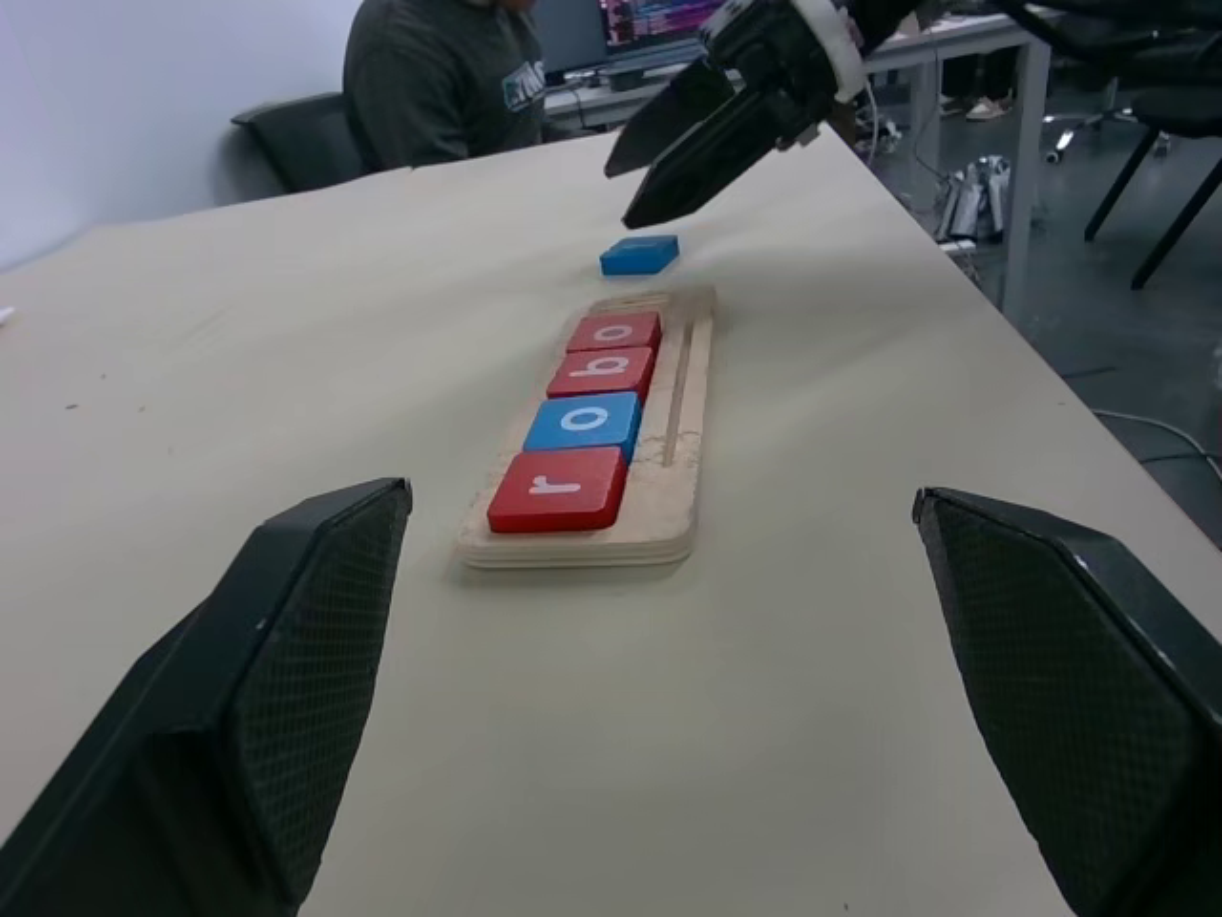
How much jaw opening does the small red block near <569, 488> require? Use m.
about 0.033 m
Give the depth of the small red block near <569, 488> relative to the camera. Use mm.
about 196 mm
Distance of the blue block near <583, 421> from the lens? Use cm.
about 22.5 cm
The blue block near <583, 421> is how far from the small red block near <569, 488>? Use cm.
about 3.5 cm
